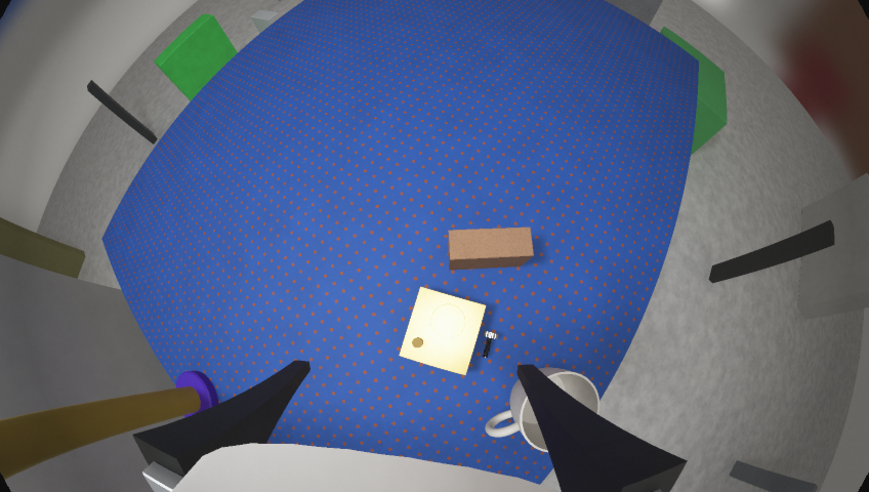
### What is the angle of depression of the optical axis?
~75°

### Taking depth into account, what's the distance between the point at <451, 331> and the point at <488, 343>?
~2in

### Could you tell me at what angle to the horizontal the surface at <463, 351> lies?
~0°

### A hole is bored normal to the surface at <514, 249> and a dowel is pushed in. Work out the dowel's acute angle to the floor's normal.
~0°

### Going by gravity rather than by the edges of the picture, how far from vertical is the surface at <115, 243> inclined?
~90°

